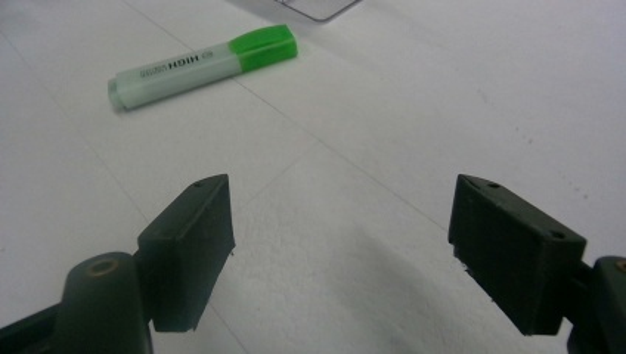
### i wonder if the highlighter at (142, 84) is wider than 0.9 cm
Yes

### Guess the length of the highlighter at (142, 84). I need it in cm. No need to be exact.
12 cm

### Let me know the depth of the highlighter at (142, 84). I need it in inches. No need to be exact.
8 in

